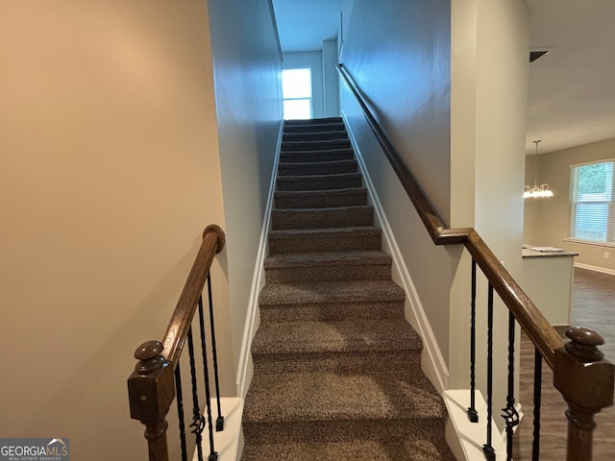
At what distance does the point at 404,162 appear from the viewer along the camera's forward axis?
179 cm

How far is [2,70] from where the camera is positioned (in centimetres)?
120

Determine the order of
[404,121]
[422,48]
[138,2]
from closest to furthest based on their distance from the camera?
[138,2] < [422,48] < [404,121]

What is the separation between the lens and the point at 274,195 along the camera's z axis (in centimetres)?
265

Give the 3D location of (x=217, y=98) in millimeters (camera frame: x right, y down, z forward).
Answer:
(-402, -591, 1254)

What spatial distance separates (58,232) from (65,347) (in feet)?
1.79

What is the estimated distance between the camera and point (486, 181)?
4.55 feet

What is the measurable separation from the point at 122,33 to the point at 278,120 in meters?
2.31

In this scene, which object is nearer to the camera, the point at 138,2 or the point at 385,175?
the point at 138,2

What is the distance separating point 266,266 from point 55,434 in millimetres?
1347

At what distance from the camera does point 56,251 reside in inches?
51.0

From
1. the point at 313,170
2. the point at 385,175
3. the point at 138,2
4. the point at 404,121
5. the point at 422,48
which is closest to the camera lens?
the point at 138,2

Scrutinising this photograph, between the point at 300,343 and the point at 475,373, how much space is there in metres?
0.86

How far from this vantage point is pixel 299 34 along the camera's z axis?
547 centimetres

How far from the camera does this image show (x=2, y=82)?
1.21 metres

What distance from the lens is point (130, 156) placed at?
1.26 meters

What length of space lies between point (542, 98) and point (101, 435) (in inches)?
187

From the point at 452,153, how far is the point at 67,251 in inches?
71.3

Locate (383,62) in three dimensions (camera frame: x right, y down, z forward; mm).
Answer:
(591, -1297, 2166)

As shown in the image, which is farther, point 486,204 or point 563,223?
point 563,223

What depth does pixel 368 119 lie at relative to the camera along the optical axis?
2.36 meters

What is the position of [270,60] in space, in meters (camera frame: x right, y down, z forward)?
(-0.38, -1.76, 2.91)

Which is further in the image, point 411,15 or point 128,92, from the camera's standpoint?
point 411,15
